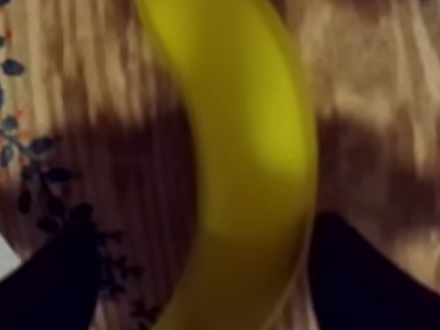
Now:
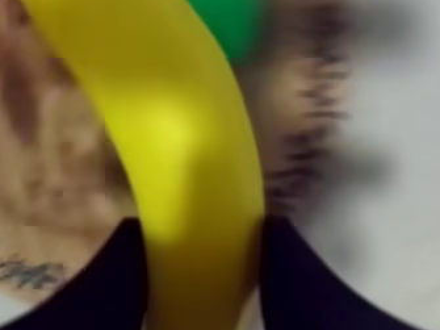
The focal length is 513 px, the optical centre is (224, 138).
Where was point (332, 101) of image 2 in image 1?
out of view
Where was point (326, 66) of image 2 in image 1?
out of view
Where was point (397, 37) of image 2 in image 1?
out of view
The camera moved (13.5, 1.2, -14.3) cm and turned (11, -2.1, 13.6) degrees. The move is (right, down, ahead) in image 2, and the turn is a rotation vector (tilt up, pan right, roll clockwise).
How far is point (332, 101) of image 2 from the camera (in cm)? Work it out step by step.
Same point in image 1: out of view, so can't triangulate
Depth by eye ≈ 28.3 cm
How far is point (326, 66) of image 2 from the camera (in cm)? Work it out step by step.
Same point in image 1: out of view, so can't triangulate
Depth by eye ≈ 28.3 cm
